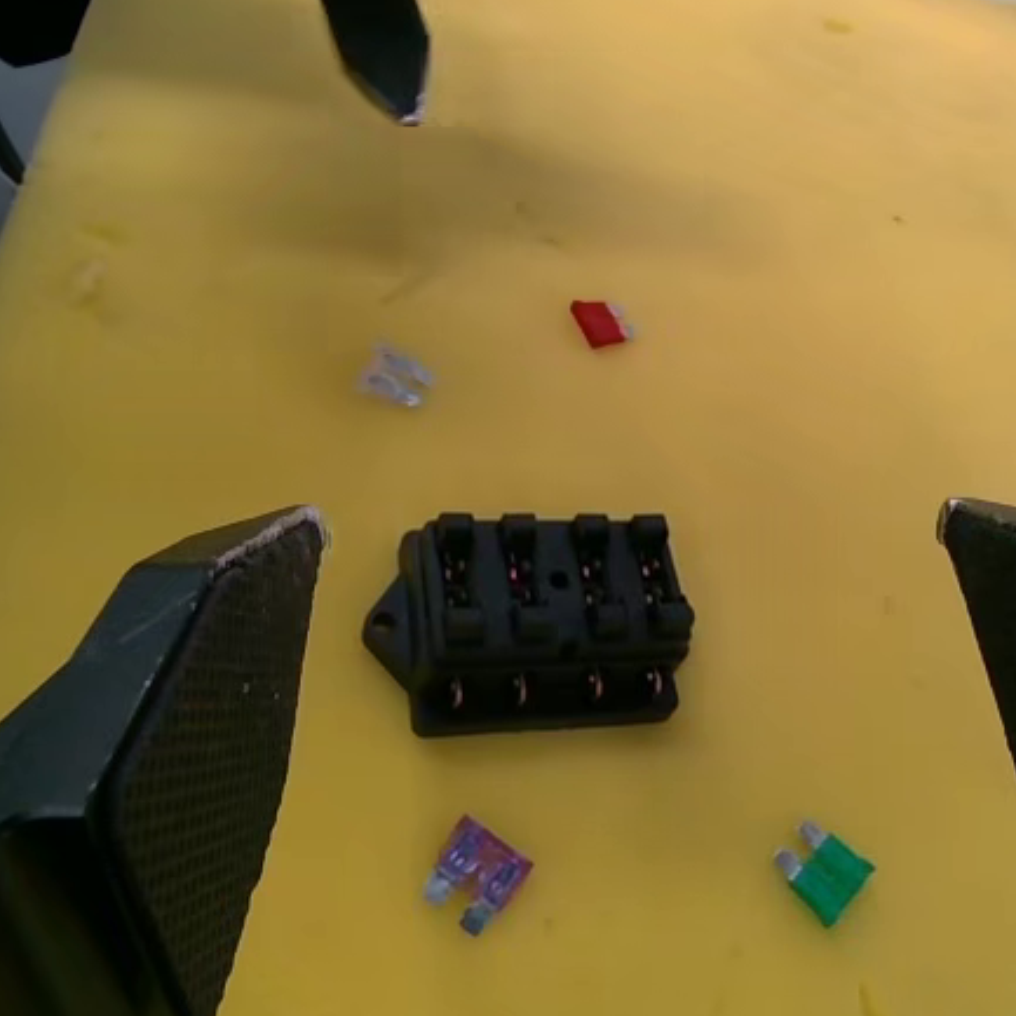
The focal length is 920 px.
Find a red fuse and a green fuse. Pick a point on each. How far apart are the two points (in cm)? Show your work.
Red fuse: pixel (604, 324), depth ≈ 29.8 cm
Green fuse: pixel (831, 874), depth ≈ 20.5 cm
Offset in the image plane ≈ 14.4 cm
Depth offset = 29.8 - 20.5 = 9.3 cm
Total distance = √(offset in the image plane² + depth offset²) = √(14.4² + 9.3²) = 17.1 cm
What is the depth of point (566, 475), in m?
0.258
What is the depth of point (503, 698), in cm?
20.6
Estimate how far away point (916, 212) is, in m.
0.393
